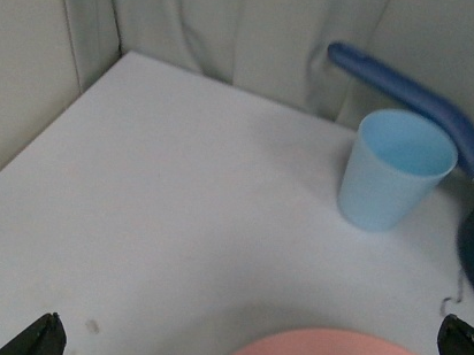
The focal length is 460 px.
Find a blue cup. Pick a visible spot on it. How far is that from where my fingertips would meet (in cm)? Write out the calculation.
Where the fingertips would meet: pixel (240, 318), depth ~ 10.2 cm
Blue cup: pixel (403, 154), depth ~ 39.1 cm
Ahead = object depth - fingertip depth = 39.1 - 10.2 = 28.9 cm
Right of the fingertips ~ 16.5 cm
Down from the fingertips ~ -7.9 cm
Total distance = sqrt(ahead**2 + right**2 + down**2) = sqrt(28.9**2 + 16.5**2 + (-7.9)**2) = 34.2 cm
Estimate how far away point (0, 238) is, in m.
0.365
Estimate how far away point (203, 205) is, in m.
0.407
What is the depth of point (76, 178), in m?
0.413
